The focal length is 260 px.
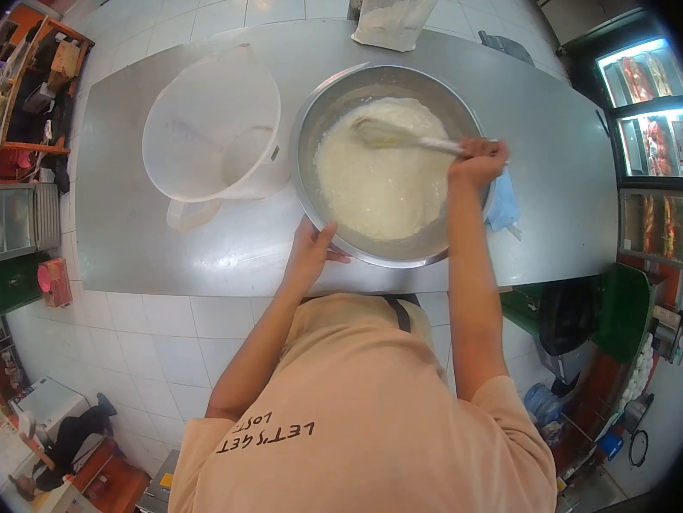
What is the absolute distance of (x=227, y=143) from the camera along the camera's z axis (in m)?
0.484

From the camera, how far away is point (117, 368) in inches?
52.12

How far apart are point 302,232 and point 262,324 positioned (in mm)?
152

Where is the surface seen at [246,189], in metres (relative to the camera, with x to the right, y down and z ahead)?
(-0.200, -0.144, 0.519)

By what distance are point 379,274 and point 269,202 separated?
37.1 centimetres

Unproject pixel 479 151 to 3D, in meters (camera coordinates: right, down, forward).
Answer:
(0.227, -0.170, 0.360)

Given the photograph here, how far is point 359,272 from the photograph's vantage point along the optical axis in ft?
2.494

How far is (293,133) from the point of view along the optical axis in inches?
15.53

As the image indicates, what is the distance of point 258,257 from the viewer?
1.794 ft

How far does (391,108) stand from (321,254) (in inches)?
14.11

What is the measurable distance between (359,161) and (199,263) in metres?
0.422

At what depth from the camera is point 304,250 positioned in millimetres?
387

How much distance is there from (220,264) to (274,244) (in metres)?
0.135

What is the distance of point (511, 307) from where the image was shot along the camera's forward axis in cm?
105.5

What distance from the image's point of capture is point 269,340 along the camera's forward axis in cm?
35.2

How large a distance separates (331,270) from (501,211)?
0.501 meters

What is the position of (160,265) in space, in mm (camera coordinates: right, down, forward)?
(-448, 21, 540)

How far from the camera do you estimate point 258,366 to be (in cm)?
33.9
